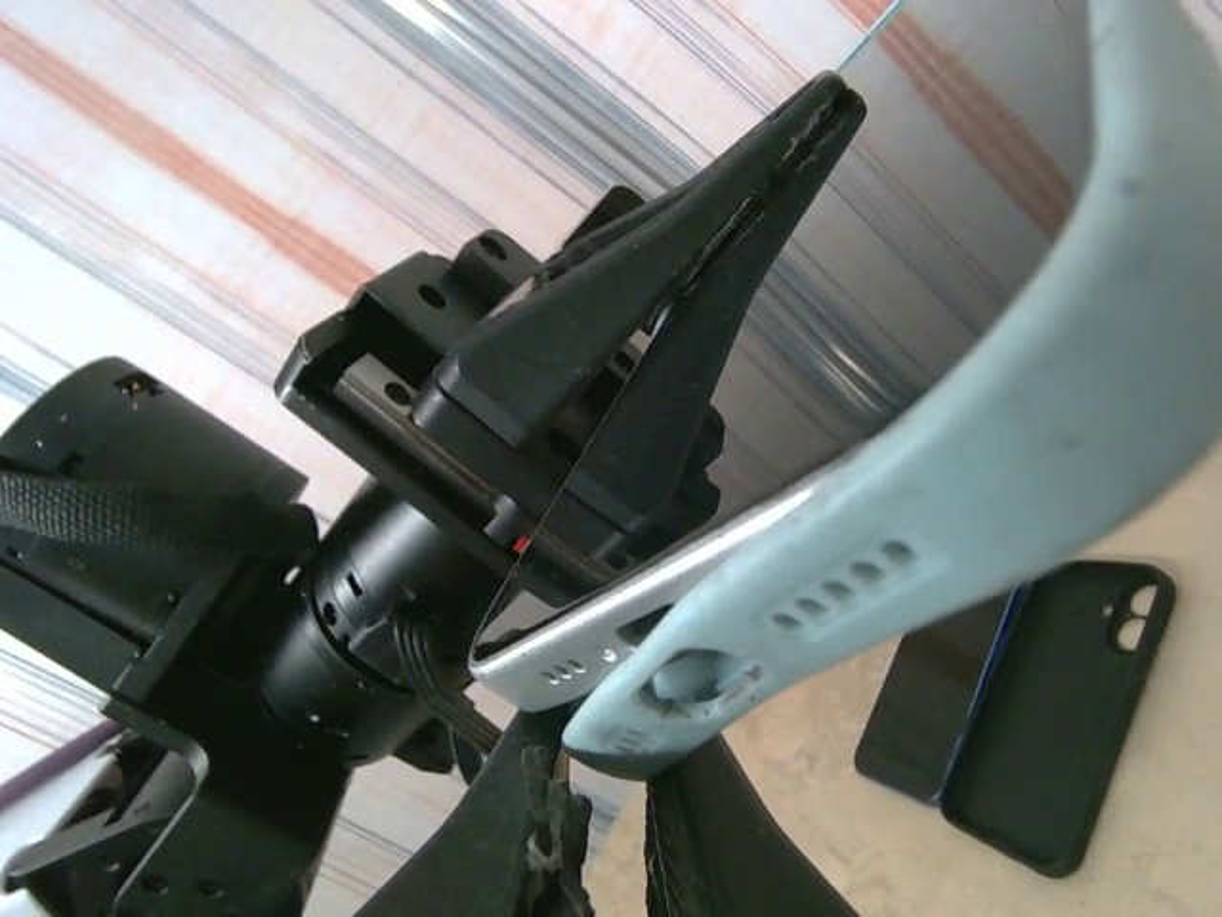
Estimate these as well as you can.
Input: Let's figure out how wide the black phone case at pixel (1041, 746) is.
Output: Around 7.1 centimeters
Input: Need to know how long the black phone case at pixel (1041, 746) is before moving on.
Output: Around 15.1 centimeters
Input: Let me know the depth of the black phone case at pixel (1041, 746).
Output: Around 35.5 centimeters
